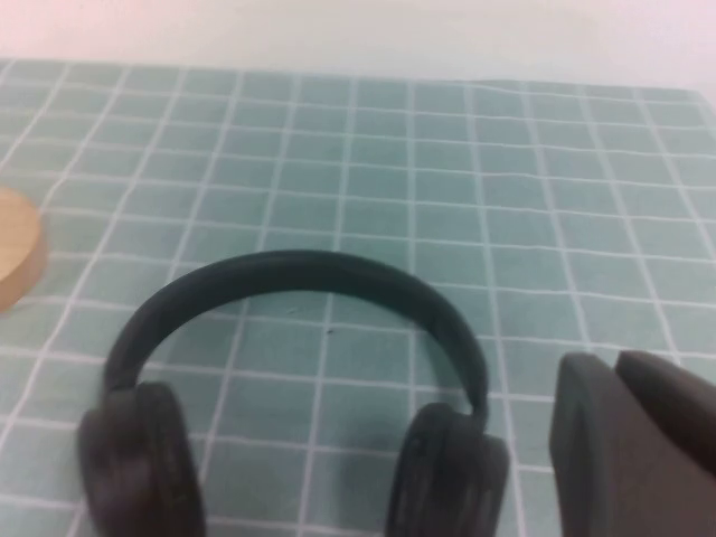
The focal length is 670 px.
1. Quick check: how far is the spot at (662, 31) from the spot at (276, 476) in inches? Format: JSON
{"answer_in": 17.5}
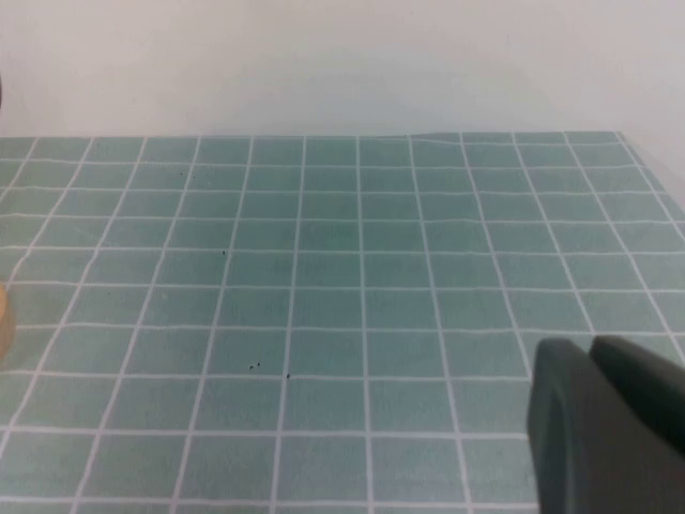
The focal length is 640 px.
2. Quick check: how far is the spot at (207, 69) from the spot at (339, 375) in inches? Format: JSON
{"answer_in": 12.9}
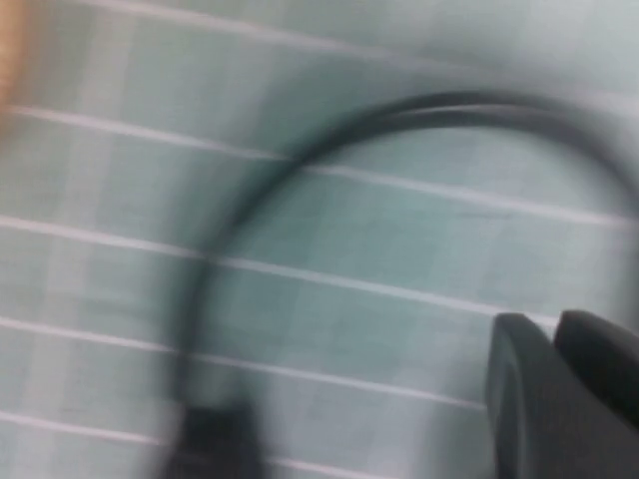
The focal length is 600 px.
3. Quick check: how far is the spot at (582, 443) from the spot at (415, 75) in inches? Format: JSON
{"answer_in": 7.1}
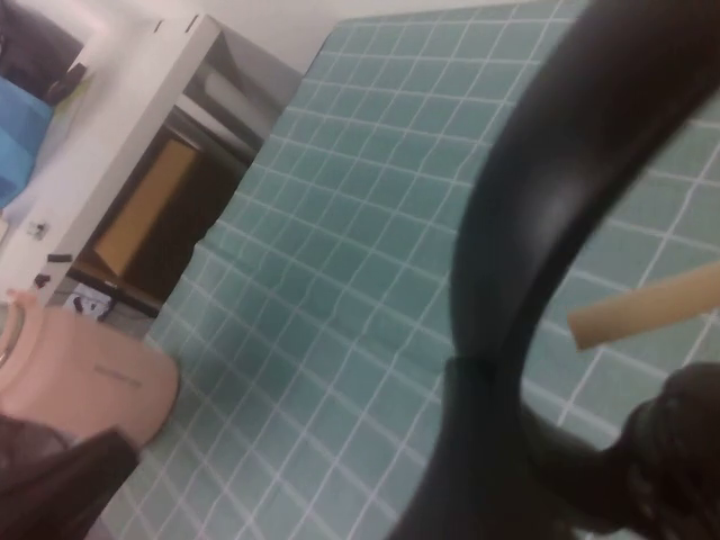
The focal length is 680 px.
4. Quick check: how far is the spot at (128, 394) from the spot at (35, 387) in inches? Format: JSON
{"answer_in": 3.5}
